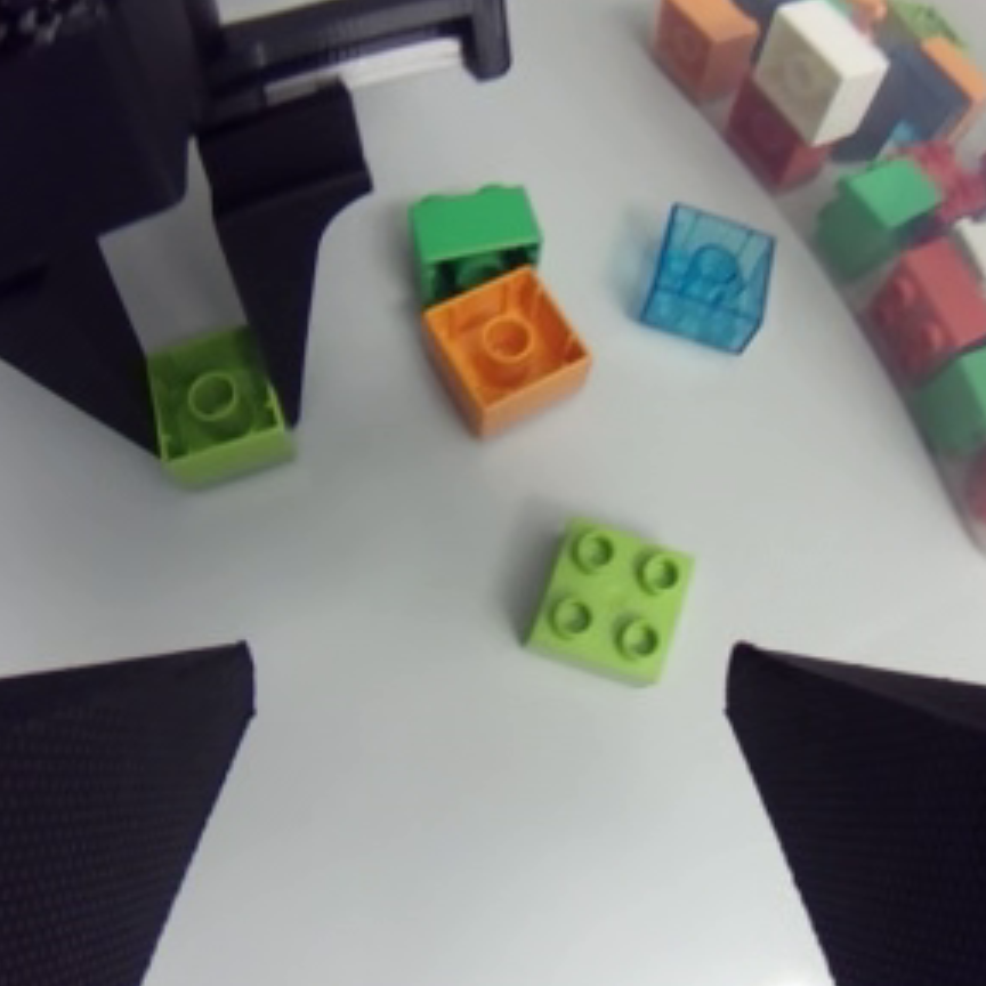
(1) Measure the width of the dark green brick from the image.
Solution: ~3.4 cm
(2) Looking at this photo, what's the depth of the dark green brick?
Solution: ~19.1 cm
